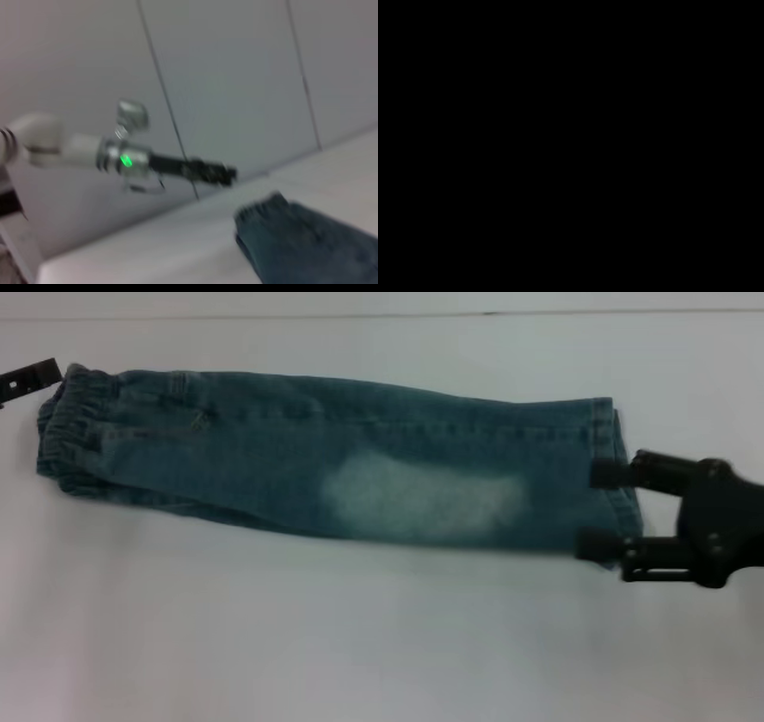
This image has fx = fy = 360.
How far is point (21, 237) to the waist @ (284, 228) (centimetres)?
Just about 160.2 centimetres.
Could you estimate how far point (306, 225) is from the camera (centimetres)?
About 60.8 centimetres.
What's the distance between point (238, 264) and point (307, 10) (centimetres)?
~74.0 centimetres
depth of the waist @ (284, 228)
In centimetres, please.
62.1 centimetres.
What distance separates point (345, 122) from the camera (centimetres)?
Approximately 109.2 centimetres.
